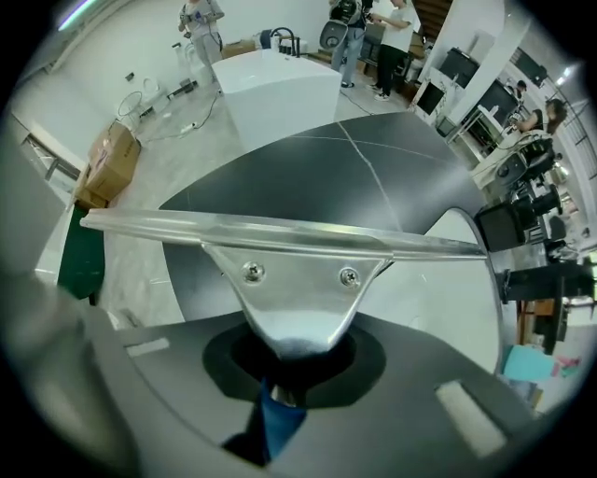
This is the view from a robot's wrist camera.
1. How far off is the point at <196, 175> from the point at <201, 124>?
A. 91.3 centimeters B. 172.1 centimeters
A.
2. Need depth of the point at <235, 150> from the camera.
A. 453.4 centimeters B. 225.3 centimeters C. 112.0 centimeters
C.
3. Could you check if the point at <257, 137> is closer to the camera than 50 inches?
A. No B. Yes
B.
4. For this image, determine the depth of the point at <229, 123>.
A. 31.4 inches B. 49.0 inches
B.
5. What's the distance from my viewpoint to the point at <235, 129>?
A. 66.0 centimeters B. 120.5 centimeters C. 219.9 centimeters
B.
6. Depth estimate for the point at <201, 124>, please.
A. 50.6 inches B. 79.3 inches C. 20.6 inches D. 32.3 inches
A.
